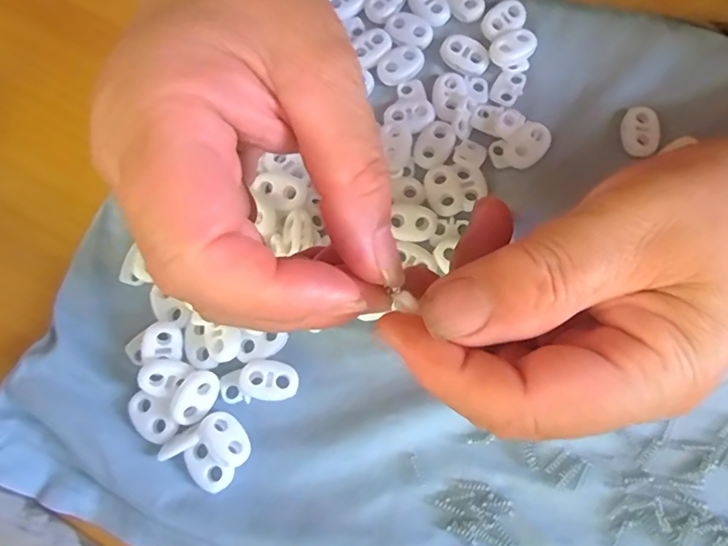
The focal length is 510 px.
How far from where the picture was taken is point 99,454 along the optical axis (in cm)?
19.2

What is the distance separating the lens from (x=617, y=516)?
0.185m

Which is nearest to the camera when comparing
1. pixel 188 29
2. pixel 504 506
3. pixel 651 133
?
pixel 188 29

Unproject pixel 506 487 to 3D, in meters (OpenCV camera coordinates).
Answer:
(0.054, 0.081, 0.189)

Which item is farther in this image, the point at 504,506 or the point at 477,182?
the point at 477,182

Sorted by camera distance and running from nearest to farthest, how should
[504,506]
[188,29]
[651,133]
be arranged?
[188,29], [504,506], [651,133]

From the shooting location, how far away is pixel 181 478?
195 millimetres

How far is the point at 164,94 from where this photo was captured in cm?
10.5

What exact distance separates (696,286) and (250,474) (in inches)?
6.44

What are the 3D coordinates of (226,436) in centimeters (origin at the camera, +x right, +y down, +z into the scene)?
(-5.2, 6.2, 19.5)

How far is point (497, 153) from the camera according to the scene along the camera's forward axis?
21.6 cm

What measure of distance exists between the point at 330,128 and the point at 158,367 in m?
0.124

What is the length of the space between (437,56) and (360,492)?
189mm

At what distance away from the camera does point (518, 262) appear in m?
0.121

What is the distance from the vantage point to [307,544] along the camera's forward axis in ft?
0.602

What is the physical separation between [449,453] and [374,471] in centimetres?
3.0

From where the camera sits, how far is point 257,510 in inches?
7.45

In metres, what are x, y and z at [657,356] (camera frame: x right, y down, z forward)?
(0.067, 0.019, 0.113)

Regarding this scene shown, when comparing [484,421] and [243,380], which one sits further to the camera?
[243,380]

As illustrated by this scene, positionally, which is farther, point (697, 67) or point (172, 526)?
point (697, 67)

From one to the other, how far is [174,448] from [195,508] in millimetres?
23

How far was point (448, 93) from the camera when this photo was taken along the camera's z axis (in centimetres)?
22.1

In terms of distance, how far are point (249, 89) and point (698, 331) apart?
119mm
